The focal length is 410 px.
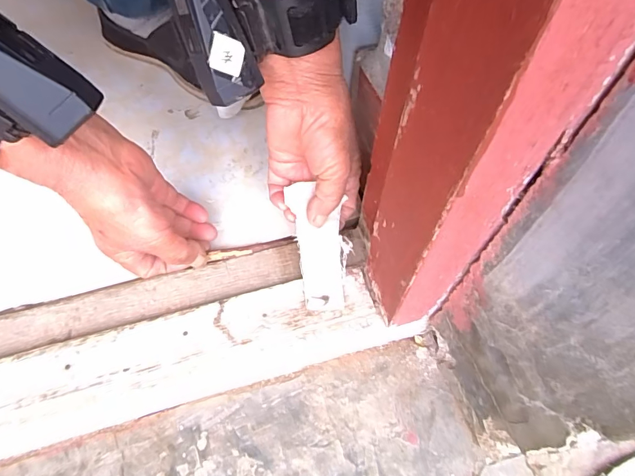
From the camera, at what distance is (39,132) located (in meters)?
0.197

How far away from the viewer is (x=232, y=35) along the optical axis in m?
0.232

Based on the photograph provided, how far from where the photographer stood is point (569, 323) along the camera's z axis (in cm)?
18.7

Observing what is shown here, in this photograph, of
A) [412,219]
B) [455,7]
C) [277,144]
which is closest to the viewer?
[455,7]

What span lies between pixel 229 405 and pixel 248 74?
238 mm

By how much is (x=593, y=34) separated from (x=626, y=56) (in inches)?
0.91

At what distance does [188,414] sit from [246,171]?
0.729ft

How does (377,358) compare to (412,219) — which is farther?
(377,358)

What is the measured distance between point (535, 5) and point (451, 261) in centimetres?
14.8

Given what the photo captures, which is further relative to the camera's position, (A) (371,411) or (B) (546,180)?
(A) (371,411)

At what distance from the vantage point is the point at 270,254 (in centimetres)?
34.6

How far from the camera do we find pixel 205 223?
33.9 cm

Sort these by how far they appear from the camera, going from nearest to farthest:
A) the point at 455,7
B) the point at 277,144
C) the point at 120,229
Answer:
1. the point at 455,7
2. the point at 120,229
3. the point at 277,144

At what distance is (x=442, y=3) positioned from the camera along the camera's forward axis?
5.84 inches

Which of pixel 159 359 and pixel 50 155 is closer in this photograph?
pixel 50 155

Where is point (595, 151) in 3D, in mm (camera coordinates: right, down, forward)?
(102, -32, 150)

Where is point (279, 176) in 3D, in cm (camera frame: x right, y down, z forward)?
(-3.0, -4.9, 32.8)

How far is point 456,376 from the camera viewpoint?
1.009 ft

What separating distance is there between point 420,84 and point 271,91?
0.422 feet

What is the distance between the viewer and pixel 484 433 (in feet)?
0.958

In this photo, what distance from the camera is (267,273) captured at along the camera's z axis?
33.6 cm

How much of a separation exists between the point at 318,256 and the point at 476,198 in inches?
6.07

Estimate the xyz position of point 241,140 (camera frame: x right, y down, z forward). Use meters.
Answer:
(-0.079, -0.100, 0.424)
